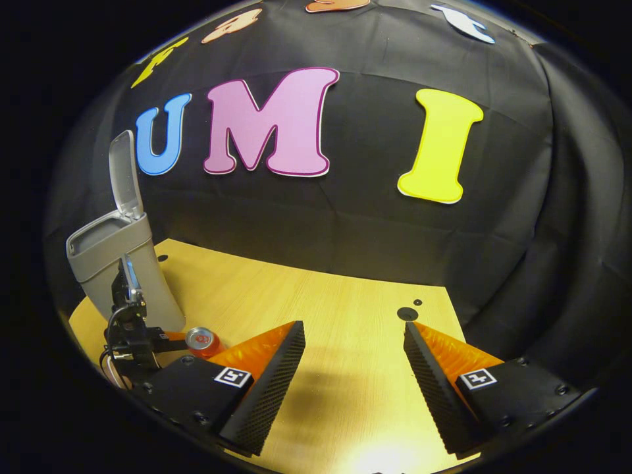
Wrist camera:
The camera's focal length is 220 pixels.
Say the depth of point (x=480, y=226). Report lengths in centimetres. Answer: 42.6 centimetres.
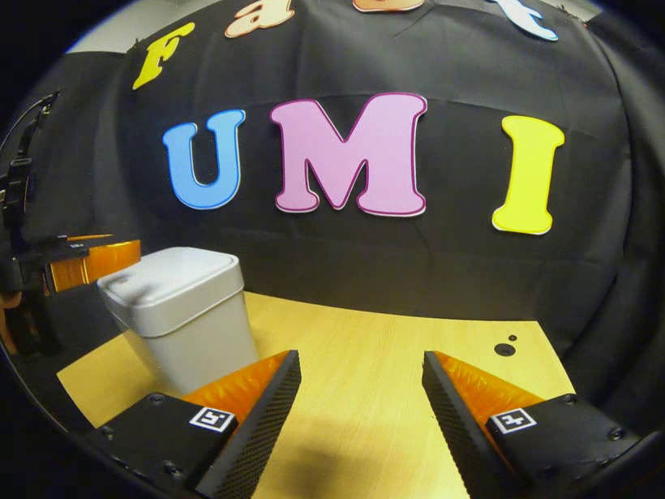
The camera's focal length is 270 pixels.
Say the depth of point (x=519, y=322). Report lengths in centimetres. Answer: 57.7 centimetres.
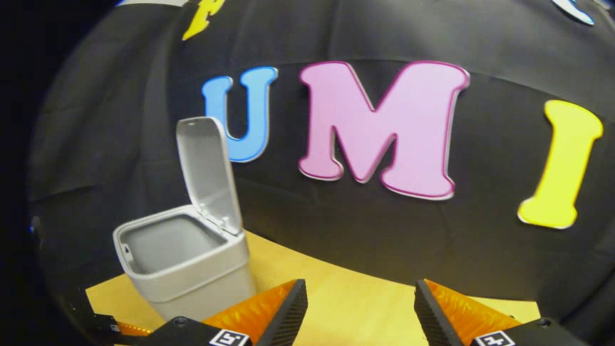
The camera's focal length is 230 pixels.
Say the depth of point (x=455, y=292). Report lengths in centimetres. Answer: 9.3 centimetres.
